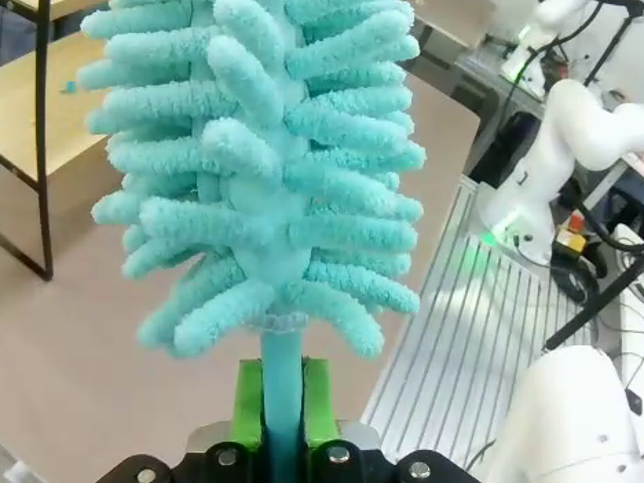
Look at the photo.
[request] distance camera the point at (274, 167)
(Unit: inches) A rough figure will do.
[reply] 4 inches
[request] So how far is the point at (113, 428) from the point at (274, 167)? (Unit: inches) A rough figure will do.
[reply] 19 inches
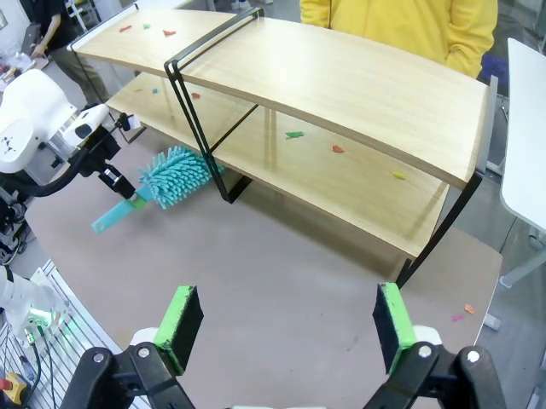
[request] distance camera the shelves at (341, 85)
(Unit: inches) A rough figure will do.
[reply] 12 inches
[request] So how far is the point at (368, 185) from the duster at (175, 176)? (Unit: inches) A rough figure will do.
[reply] 13 inches
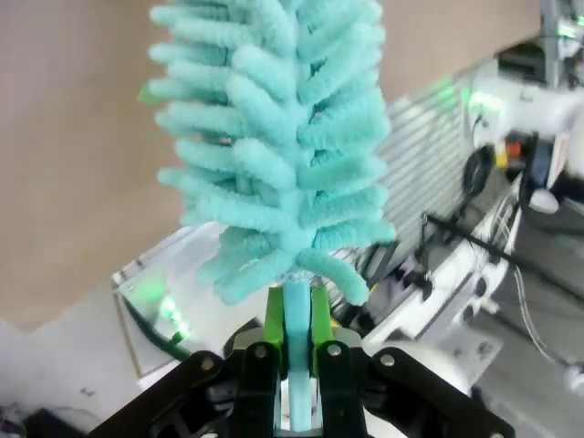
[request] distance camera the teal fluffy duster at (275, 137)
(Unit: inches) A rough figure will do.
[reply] 3 inches
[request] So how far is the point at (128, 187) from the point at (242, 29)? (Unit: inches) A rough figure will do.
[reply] 8 inches
